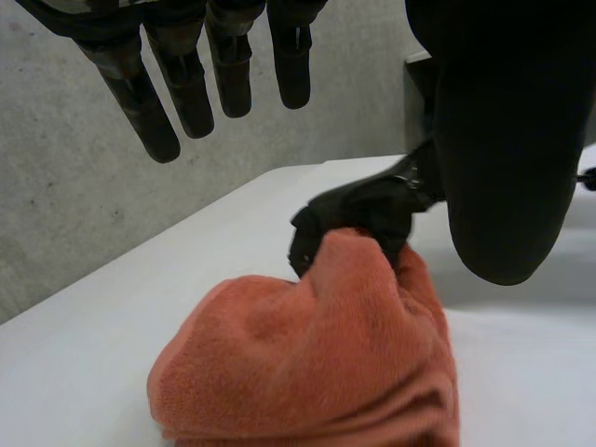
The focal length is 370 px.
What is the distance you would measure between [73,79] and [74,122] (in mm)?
73

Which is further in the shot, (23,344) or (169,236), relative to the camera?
(169,236)

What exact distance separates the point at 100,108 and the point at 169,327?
0.467 m

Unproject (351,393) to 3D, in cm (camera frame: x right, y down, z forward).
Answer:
(2.6, 8.3, 18.1)

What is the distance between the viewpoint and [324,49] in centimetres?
116.6

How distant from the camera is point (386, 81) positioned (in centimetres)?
150.3

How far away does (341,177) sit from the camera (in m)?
0.739

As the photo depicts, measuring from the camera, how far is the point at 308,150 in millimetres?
1134

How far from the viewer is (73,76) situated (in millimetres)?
625

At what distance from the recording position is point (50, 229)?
61.0cm

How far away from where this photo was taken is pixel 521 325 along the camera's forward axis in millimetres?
278

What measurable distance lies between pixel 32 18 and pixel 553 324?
2.616 ft

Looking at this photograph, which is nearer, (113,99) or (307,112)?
(113,99)

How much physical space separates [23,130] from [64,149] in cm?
6.1

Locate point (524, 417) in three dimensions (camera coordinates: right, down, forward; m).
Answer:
(0.133, 0.113, 0.213)

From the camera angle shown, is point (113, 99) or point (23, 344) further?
point (113, 99)

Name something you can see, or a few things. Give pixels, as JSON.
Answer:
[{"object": "towel", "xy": [307, 364]}]

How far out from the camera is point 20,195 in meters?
0.577
